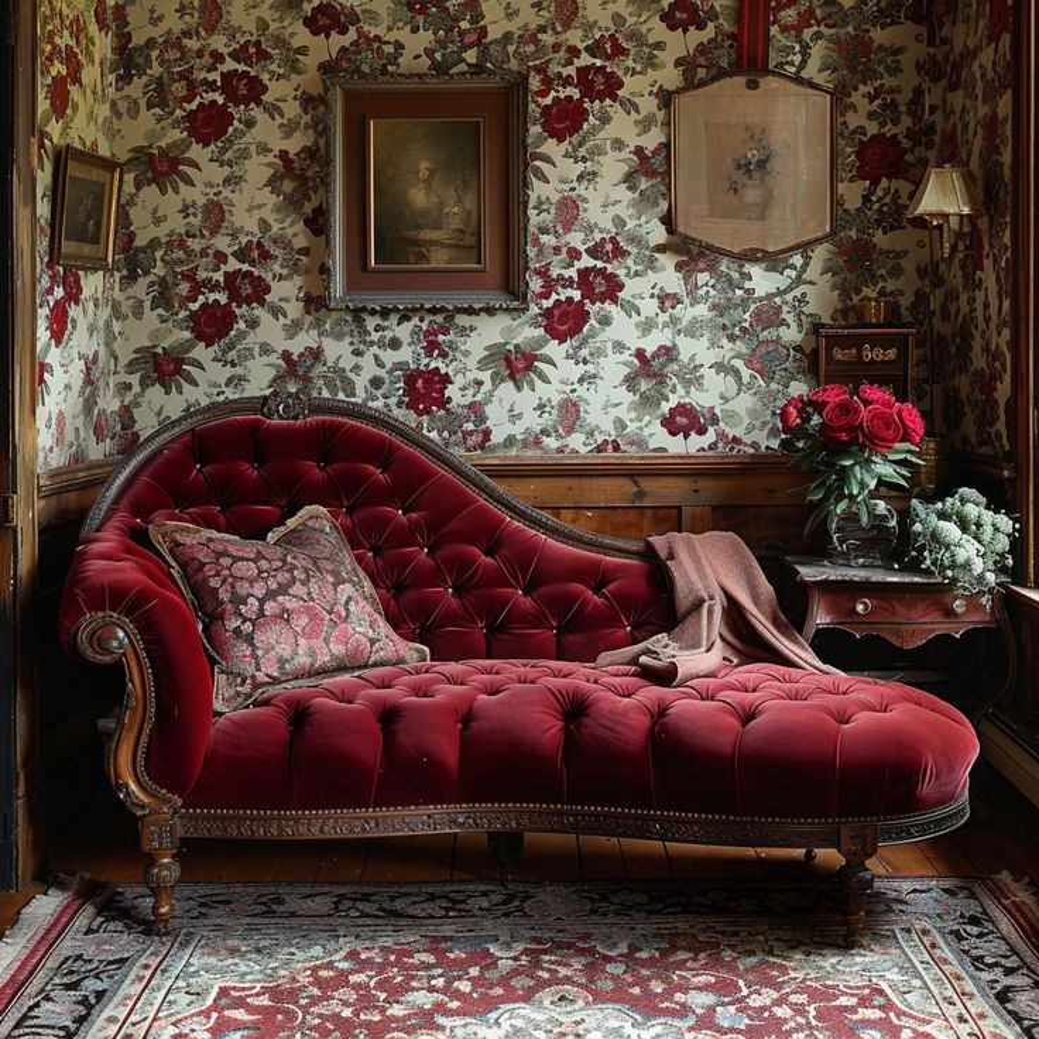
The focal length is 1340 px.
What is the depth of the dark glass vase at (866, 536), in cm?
375.2
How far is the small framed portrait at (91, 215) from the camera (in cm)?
372.1
